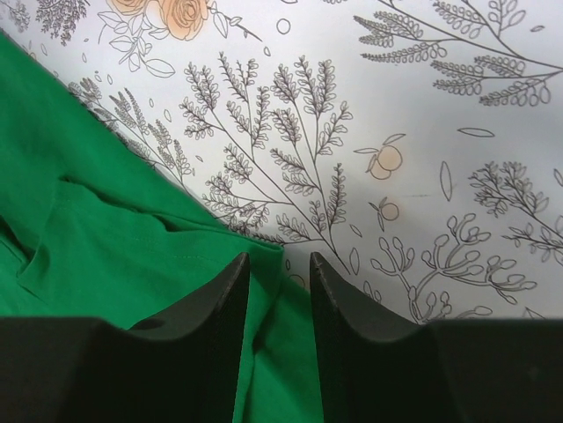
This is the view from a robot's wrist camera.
Input: Relative to the gripper, is the green cloth near (97, 247) on the left? Format: JSON
Output: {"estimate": true}
Input: What's the along-axis gap between the gripper tips and the green cloth near (97, 247)? In m, please. Format: JSON
Output: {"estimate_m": 0.038}
